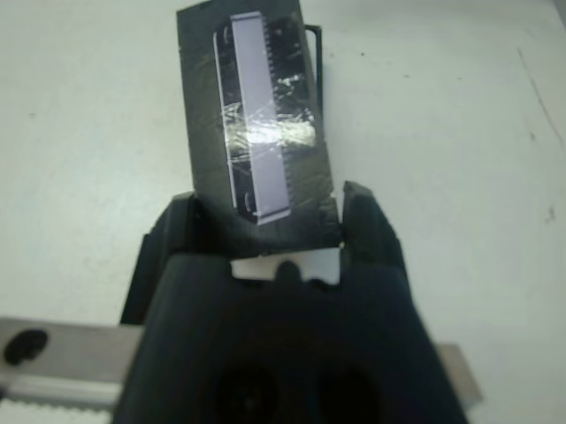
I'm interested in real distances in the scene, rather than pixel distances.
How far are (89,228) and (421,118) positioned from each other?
19.4 cm

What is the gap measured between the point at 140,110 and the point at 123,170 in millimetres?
39

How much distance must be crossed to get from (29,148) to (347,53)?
0.651 ft

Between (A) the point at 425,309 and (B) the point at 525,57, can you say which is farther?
(B) the point at 525,57

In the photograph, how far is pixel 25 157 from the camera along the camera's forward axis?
5.59 inches

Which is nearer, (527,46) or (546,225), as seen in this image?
(546,225)

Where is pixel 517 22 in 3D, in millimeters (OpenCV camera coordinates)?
(175, -134, 172)

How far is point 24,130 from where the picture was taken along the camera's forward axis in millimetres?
147

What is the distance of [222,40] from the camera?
10.3 centimetres

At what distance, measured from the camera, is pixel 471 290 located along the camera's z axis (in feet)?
0.42

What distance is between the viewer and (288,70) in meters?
0.10

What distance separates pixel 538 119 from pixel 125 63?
0.26 m

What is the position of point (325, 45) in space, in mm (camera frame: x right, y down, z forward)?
(38, -111, 171)

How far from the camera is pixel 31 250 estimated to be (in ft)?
0.42

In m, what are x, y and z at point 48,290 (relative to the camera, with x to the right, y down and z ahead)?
(-0.105, 0.037, 0.124)

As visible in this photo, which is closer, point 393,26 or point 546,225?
point 546,225

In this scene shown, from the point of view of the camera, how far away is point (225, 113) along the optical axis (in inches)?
3.93

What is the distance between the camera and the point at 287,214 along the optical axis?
91 millimetres

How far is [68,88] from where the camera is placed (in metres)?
0.16

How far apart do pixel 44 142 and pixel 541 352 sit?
0.909 feet

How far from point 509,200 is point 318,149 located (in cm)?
12.1
